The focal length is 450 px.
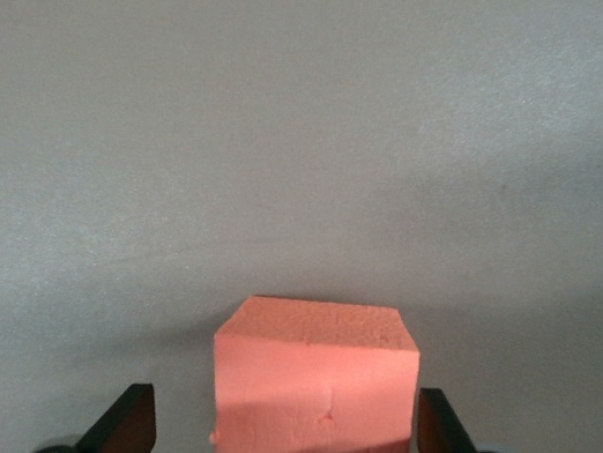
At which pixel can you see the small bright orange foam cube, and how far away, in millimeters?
(315,407), 128 millimeters

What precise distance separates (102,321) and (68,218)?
1.74 inches

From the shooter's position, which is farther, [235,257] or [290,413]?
[235,257]

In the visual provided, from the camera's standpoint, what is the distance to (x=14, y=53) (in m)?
0.185

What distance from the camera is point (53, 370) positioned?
0.613 ft

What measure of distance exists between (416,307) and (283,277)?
0.175 ft

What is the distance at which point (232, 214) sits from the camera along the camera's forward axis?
178mm

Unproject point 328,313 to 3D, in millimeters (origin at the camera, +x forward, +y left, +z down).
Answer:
(161, -10, 32)

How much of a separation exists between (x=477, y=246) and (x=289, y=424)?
0.096 m

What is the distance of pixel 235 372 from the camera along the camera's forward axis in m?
0.130

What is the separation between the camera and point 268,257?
0.582ft

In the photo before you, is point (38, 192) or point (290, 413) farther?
point (38, 192)

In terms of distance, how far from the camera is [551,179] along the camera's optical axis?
16.7 cm

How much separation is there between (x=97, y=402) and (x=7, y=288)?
0.199ft

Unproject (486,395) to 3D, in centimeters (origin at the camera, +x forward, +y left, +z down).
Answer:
(17.0, -7.3, 6.7)

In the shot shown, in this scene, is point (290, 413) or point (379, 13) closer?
point (290, 413)

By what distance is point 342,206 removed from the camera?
174mm

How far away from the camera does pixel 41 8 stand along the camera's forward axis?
0.184 metres
